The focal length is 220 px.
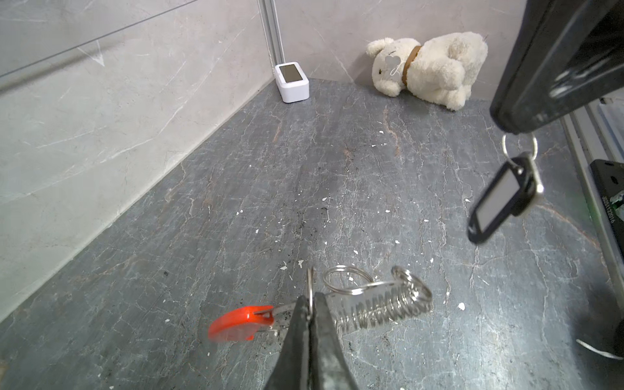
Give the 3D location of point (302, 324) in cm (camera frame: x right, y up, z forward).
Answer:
(-0.3, -4.5, 7.6)

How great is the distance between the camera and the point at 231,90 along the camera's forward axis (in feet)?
1.997

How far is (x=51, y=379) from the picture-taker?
26.3 cm

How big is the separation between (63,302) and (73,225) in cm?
11.8

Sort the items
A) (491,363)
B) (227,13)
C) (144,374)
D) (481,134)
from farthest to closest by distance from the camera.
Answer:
1. (227,13)
2. (481,134)
3. (144,374)
4. (491,363)

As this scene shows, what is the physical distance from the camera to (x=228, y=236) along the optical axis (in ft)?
1.175

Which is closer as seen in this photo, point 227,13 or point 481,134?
point 481,134

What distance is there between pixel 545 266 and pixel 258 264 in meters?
0.376

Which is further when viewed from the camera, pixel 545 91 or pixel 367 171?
pixel 367 171

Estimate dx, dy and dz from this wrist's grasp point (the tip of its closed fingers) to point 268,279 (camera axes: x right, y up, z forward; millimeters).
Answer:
(-61, -73, 211)

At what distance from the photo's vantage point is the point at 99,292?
32.3 cm

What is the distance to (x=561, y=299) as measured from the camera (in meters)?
0.250

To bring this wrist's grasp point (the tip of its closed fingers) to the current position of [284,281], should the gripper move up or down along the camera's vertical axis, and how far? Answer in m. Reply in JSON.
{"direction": "down", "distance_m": 0.073}

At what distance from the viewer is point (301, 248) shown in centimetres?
33.0

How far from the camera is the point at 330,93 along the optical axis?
0.612m

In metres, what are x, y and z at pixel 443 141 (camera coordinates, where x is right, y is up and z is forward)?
(0.265, 0.084, 0.438)

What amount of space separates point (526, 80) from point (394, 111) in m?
0.473

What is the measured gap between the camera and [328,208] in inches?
14.53

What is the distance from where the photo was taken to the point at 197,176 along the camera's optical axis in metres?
0.459

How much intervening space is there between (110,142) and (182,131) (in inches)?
5.50

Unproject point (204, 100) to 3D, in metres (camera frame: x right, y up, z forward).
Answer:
(-0.267, 0.200, 0.543)

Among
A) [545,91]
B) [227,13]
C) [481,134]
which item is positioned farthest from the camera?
[227,13]

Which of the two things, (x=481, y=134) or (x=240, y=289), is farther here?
(x=481, y=134)

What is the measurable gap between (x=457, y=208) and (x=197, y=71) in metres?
0.598

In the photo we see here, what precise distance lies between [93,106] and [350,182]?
0.453 m

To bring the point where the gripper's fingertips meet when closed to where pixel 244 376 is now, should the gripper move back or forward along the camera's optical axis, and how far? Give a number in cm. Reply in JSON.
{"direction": "forward", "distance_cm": 14.7}

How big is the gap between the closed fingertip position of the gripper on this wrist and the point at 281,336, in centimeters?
20.7
